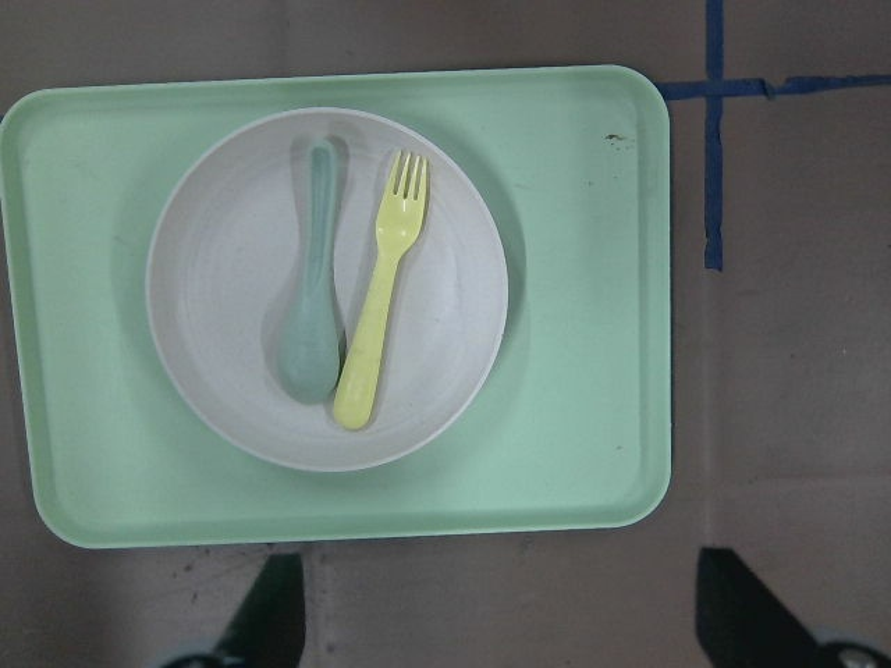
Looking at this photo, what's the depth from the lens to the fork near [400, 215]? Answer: 36.3 centimeters
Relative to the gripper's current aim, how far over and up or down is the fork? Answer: 4.0 centimeters left, 10.1 centimeters up
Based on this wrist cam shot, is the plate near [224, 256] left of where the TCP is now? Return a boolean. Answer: true
